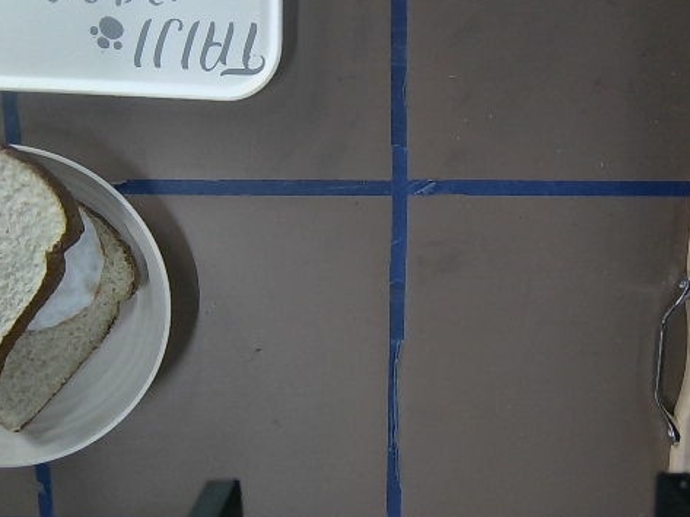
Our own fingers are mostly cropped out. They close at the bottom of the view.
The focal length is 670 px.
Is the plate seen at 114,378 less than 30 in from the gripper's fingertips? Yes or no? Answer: Yes.
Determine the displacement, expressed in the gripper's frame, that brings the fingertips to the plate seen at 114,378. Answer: Left by 7.7 in, then down by 2.1 in, then forward by 10.9 in.
